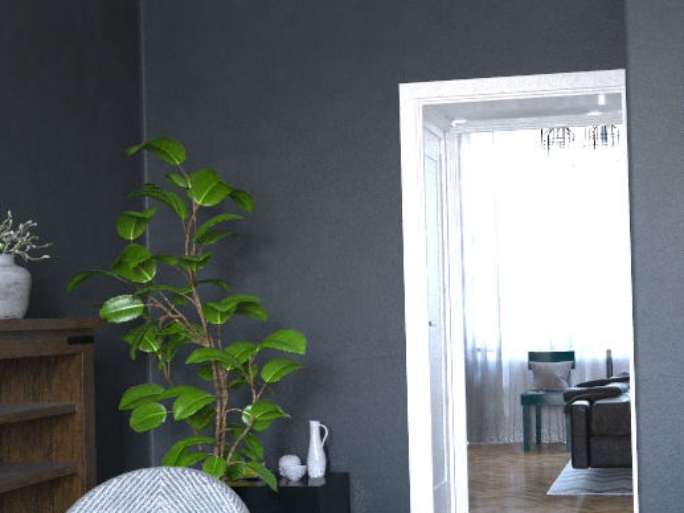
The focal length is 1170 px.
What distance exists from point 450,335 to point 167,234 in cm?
165

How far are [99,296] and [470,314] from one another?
5.13 metres

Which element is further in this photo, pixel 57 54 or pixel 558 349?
pixel 558 349

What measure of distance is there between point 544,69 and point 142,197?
2.14 m

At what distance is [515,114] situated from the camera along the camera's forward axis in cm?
640

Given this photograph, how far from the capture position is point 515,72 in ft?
18.5

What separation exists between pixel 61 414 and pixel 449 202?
273 centimetres

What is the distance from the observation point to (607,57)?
5.52 meters

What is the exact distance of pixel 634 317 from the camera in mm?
4326

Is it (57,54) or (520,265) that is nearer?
(57,54)

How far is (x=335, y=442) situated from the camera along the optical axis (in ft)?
19.1

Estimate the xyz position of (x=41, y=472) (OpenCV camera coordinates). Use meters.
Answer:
(-1.08, 0.78, 4.35)

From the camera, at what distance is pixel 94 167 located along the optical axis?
5.66 metres

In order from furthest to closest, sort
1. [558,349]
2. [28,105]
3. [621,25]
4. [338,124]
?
[558,349] → [338,124] → [621,25] → [28,105]

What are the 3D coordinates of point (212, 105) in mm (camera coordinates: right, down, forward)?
(-649, -765, 6070)

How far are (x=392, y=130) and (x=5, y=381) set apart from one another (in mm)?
2185

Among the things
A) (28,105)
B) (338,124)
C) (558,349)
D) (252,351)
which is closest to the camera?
(252,351)

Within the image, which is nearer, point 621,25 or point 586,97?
point 621,25

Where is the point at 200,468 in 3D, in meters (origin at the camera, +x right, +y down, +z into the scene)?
(-0.71, 1.08, 6.01)

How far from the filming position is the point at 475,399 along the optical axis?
33.5 feet

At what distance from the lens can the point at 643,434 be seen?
14.1ft

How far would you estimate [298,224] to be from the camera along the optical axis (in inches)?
233

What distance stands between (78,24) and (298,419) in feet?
7.03
